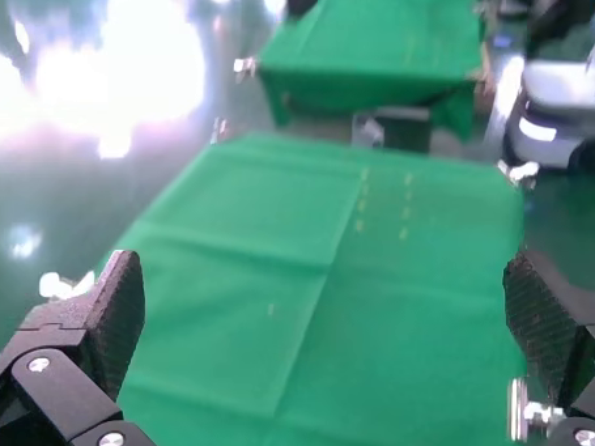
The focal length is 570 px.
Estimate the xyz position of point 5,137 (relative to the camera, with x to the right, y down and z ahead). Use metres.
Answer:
(-1.114, -0.324, 2.153)

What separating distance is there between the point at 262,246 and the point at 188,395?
0.282m

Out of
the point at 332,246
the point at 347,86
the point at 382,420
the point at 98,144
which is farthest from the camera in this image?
the point at 98,144

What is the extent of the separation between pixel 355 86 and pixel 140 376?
111.5 centimetres

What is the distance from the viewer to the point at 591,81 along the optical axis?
210.4cm

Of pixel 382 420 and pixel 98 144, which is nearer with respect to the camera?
pixel 382 420

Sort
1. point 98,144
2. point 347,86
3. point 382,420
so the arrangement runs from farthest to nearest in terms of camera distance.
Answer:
point 98,144
point 347,86
point 382,420

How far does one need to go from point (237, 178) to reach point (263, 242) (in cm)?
17.9

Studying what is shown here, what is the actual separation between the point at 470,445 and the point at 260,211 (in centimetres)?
47.7

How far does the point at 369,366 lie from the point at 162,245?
0.353m

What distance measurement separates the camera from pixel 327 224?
92.0cm

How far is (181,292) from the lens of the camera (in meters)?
0.770

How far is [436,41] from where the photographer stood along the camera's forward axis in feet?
5.520

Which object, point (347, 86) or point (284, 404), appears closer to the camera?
point (284, 404)

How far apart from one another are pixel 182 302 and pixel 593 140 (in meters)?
1.793

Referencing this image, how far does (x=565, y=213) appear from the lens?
1831mm

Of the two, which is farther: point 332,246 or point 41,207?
point 41,207

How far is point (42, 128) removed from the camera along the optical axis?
2.232 m

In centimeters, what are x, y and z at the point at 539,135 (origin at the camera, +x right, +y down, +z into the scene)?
(87.4, -31.6, 207.6)

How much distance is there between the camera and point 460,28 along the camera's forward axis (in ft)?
5.812

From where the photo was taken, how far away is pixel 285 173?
102.7 centimetres

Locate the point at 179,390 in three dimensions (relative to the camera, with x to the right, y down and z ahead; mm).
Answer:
(-135, 192, 645)

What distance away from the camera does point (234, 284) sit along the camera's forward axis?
31.16 inches
